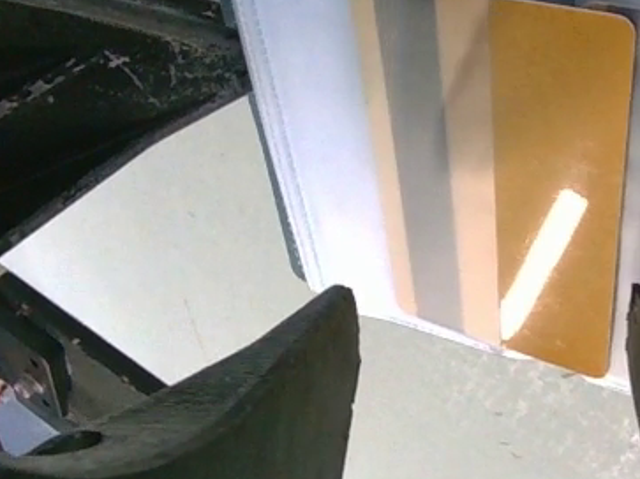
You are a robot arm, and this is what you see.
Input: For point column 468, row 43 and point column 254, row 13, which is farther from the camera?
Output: point column 254, row 13
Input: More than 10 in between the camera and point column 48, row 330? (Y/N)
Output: Y
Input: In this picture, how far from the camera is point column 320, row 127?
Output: about 6.5 in
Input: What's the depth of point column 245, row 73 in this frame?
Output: about 6.6 in
